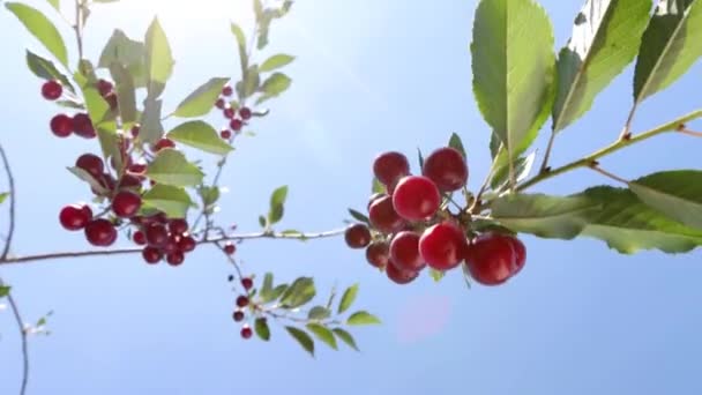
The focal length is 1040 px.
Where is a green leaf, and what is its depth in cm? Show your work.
Location: (544, 214)
Endpoints: (492, 211), (599, 208)
Size in pixels = √((599 - 492)² + (211 - 208)²) = 107 px
Physical size ≈ 3.9 cm
Depth = focal length × physical size / size in pixels = 1040 × 3.9 / 107 = 37.9 cm
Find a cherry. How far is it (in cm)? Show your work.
Location: (491, 259)
Endpoints: (488, 284), (492, 233)
Size in pixels = √((492 - 488)² + (284 - 233)²) = 51 px
Physical size ≈ 1.9 cm
Depth = focal length × physical size / size in pixels = 1040 × 1.9 / 51 = 38.7 cm
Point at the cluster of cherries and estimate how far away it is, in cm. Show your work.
Location: (428, 223)
Endpoints: (373, 195), (514, 274)
Size in pixels = √((514 - 373)² + (274 - 195)²) = 162 px
Physical size ≈ 6.4 cm
Depth = focal length × physical size / size in pixels = 1040 × 6.4 / 162 = 41.1 cm
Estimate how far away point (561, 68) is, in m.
0.38
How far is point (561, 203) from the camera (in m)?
0.37
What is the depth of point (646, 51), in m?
0.38
